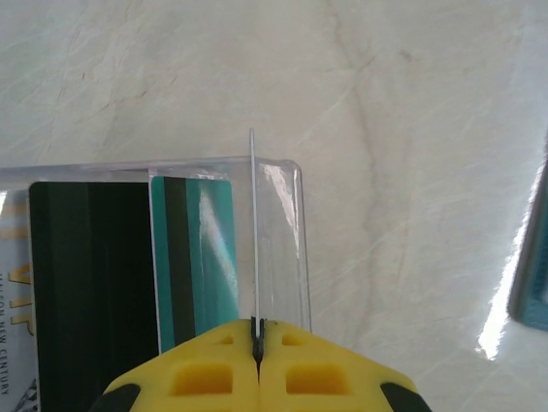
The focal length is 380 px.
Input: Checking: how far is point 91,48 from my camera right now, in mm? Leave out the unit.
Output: 170
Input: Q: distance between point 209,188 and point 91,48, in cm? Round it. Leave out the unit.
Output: 9
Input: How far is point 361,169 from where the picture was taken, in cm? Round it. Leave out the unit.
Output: 17
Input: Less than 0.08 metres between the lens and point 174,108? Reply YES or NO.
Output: NO.
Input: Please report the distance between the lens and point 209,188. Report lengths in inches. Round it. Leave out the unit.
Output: 6
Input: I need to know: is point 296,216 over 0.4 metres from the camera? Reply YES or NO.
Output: NO.
